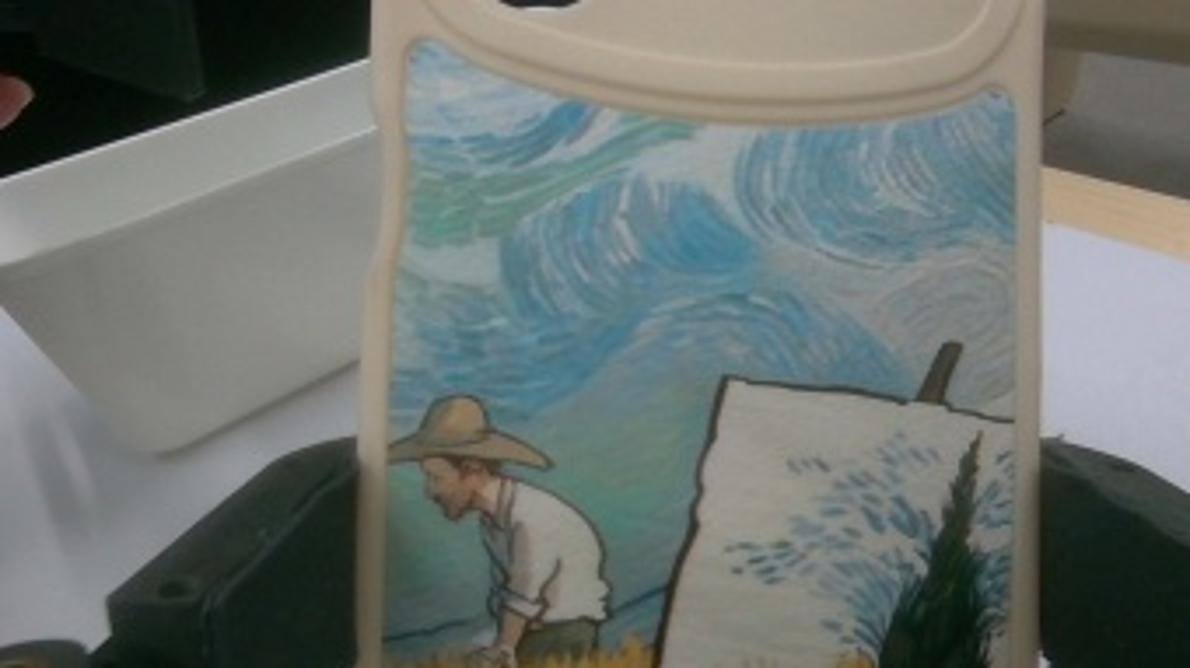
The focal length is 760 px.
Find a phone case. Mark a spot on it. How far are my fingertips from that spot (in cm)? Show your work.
Where the fingertips would meet: pixel (685, 463), depth: about 11.2 cm
Phone case: pixel (701, 365), depth: about 7.7 cm
Ahead = object depth - fingertip depth = 7.7 - 11.2 = -3.5 cm
Right of the fingertips: about -0.1 cm
Down from the fingertips: about -1.2 cm
Total distance = sqrt(ahead^2 + right^2 + down^2) = sqrt((-3.5)^2 + (-0.1)^2 + (-1.2)^2) = 3.7 cm
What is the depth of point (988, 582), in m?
0.076
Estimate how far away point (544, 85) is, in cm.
7.9
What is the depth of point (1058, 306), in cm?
30.9
